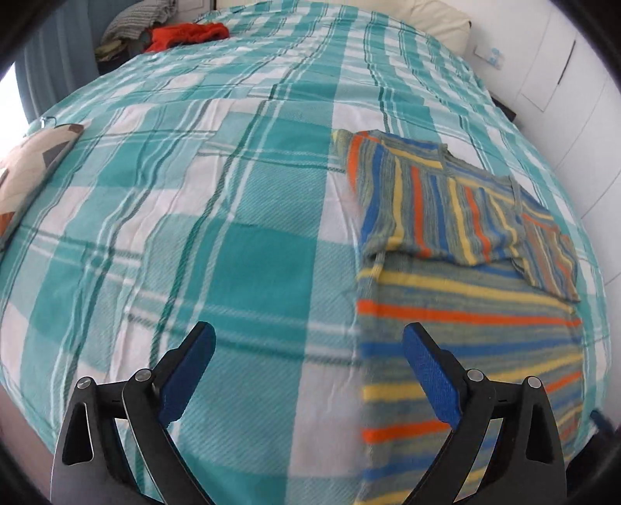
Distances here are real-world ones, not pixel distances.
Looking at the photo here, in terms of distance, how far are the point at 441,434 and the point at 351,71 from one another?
65.1cm

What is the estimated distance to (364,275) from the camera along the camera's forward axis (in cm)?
16.5

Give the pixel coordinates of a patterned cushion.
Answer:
[27, 175]

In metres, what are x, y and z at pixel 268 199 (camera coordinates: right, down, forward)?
(-0.032, -0.049, 0.194)

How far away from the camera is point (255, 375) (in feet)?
0.416

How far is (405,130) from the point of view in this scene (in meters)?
0.288

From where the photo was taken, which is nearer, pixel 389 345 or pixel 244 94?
pixel 389 345

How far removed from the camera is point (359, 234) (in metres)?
0.188

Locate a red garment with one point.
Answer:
(186, 35)

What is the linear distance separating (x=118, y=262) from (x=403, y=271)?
0.224 m

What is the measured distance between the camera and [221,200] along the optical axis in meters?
0.188

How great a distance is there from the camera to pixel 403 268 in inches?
6.74

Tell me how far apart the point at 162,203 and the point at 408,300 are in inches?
8.54

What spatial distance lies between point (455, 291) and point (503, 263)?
3.64 inches

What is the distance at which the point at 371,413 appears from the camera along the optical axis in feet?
0.381

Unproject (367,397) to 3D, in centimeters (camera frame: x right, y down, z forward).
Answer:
(3.6, 8.3, 12.2)

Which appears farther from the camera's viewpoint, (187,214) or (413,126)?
(413,126)

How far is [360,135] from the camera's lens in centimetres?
25.5

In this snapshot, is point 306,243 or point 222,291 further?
point 306,243
